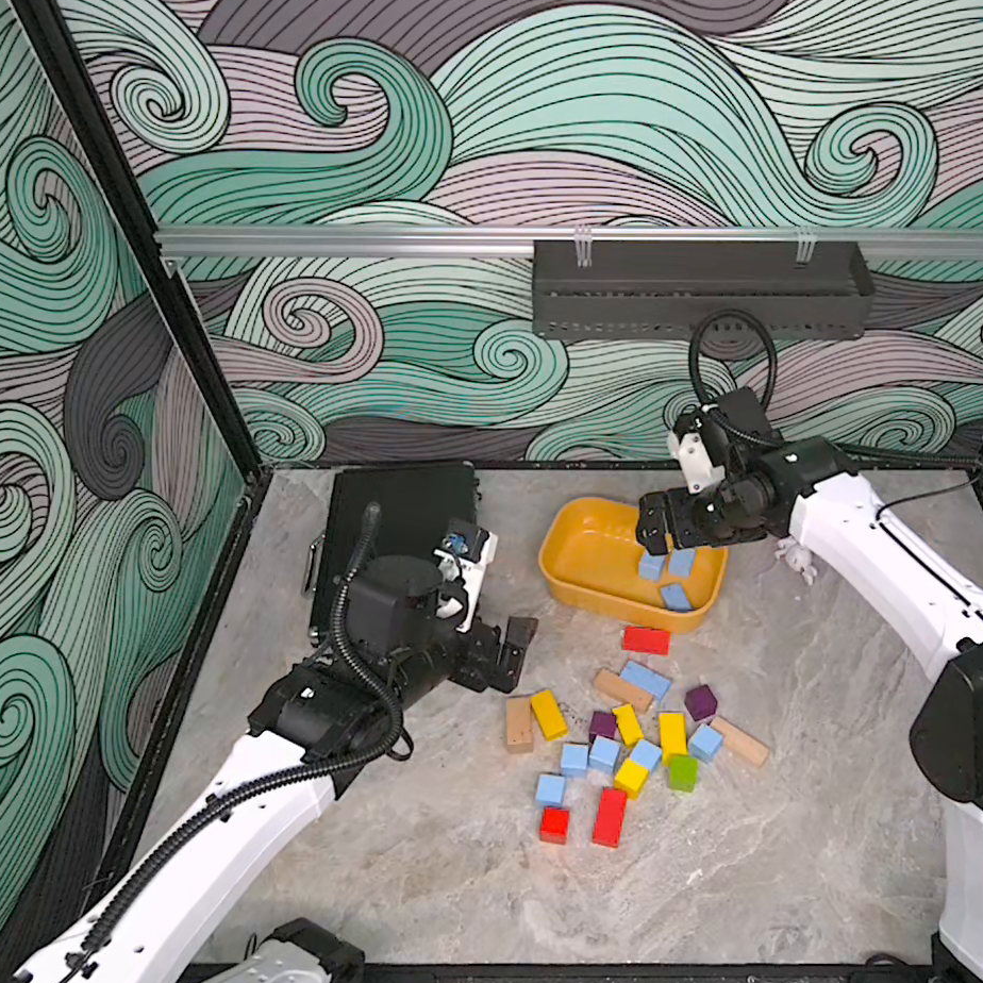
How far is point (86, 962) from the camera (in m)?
0.41
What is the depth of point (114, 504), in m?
0.93
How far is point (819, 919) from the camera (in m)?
0.81
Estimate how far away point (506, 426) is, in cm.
121.9
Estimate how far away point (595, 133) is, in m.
0.89
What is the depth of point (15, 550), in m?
0.77
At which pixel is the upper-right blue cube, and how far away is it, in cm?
(706, 742), 90.8 cm
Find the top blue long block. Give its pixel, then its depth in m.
(646, 678), 0.980 m
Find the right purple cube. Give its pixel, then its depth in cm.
(700, 702), 94.8 cm
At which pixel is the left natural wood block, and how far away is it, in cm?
(520, 715), 93.4 cm
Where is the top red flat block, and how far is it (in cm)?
(636, 640), 104.2 cm
